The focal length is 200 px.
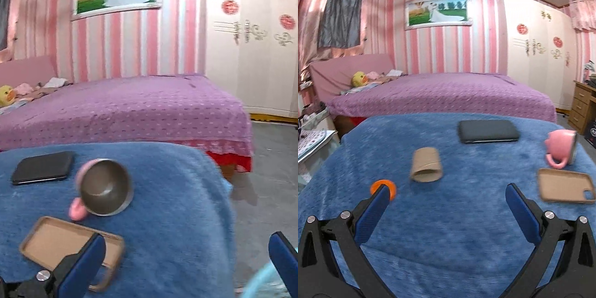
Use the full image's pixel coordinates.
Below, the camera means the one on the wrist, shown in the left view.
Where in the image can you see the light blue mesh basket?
(251, 290)

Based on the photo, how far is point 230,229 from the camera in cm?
32.8

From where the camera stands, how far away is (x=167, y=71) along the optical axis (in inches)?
107.14

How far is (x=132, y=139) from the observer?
3.336 ft

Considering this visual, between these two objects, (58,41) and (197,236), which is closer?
(197,236)

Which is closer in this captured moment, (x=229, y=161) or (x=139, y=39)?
(x=229, y=161)

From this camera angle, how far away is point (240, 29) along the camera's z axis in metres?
1.830

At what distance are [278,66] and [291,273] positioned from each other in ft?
8.584

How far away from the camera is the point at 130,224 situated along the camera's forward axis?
24.5 cm

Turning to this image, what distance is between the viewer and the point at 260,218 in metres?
0.837

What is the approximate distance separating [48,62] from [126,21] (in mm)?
1305

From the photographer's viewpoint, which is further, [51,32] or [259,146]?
[51,32]

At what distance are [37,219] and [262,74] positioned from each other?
2512 mm

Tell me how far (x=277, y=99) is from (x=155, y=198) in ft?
8.204

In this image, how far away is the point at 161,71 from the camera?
273.0 cm

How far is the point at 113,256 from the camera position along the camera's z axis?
20.1 cm

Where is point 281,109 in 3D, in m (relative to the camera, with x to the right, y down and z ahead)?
(1.651, -0.570, 2.131)

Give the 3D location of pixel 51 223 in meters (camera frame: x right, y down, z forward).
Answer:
(-0.149, 0.103, 0.259)
